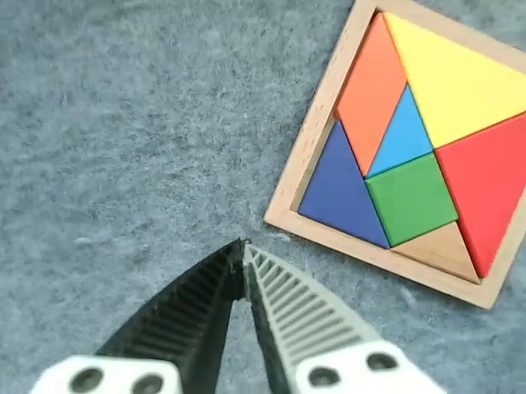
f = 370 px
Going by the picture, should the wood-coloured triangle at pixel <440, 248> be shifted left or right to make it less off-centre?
Left
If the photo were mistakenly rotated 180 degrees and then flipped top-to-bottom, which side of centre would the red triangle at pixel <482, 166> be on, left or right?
Left
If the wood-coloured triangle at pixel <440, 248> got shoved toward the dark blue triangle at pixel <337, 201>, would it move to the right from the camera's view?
No
